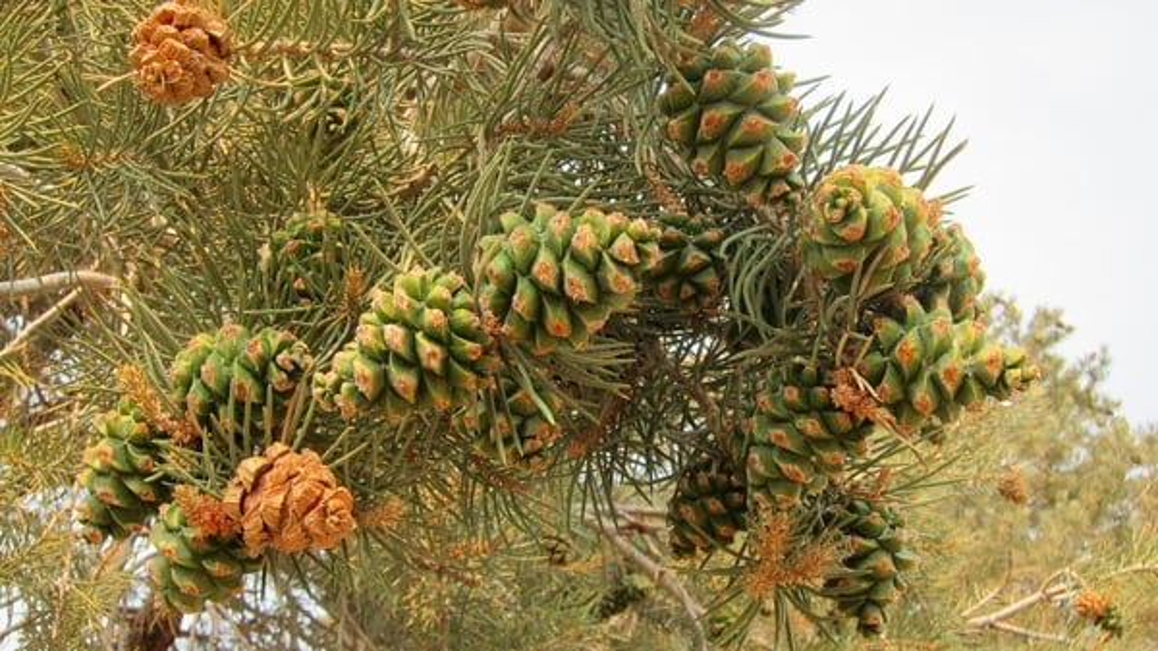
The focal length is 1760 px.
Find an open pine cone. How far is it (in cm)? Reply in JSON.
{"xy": [288, 501], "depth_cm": 60.1}
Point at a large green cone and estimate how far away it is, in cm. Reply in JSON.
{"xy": [412, 350], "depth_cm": 58.2}
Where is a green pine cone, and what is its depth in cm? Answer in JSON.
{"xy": [562, 273], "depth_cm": 57.2}
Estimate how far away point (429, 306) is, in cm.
58.7
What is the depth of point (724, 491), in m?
0.71
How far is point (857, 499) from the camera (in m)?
0.73
